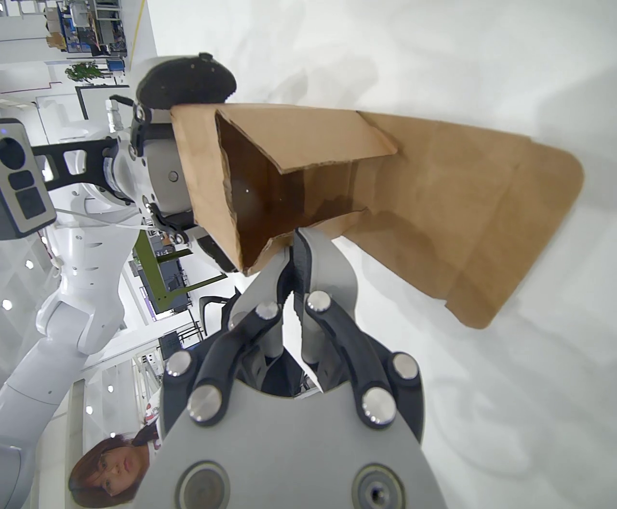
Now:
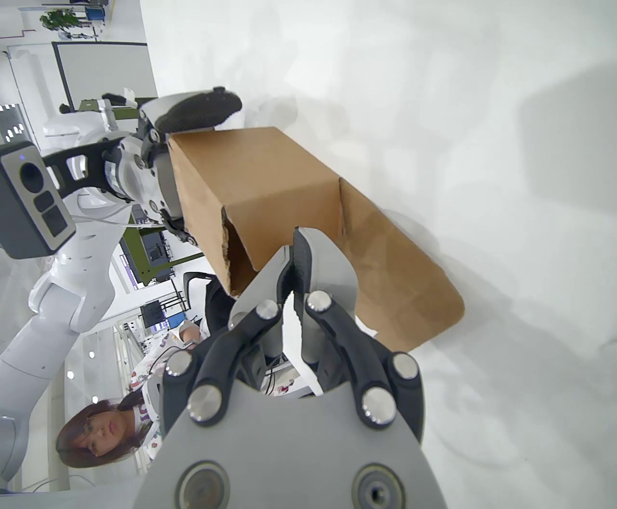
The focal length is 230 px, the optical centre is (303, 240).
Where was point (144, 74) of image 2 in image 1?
hidden
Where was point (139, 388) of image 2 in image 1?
[153, 422]
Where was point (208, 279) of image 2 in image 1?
[223, 303]
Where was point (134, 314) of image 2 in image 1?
[152, 346]
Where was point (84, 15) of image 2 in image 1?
[105, 67]
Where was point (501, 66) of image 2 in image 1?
out of view
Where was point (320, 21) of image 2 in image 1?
out of view
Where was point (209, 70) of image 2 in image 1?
hidden
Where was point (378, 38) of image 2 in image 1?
out of view
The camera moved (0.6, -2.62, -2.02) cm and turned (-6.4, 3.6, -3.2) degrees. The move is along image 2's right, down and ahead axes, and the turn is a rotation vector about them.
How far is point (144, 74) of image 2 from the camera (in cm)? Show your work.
Match in image 1: hidden, so can't triangulate
Estimated depth ≈ 112.8 cm
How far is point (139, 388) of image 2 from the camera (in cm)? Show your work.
Match in image 1: (153, 422)
Lens distortion: too large to triangulate
Estimated depth ≈ 79.3 cm
